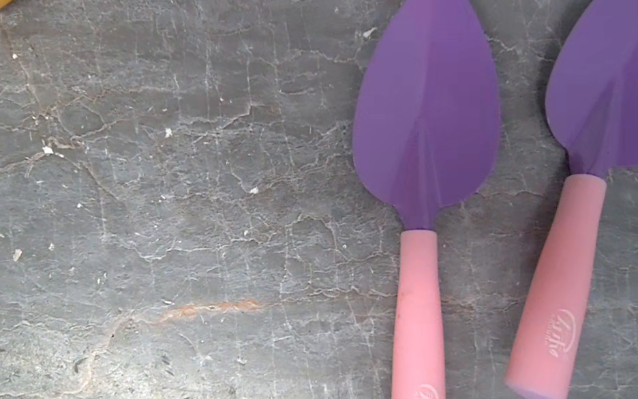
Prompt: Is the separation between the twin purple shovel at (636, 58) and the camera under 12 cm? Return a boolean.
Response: false

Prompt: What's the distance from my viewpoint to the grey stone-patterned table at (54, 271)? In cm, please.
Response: around 23.0 cm

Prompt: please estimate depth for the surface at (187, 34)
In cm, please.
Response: around 24.0 cm

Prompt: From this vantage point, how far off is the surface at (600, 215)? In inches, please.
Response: around 9.3 in

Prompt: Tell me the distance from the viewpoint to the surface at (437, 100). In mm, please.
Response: around 236 mm

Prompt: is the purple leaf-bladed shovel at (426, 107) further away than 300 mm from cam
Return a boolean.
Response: false

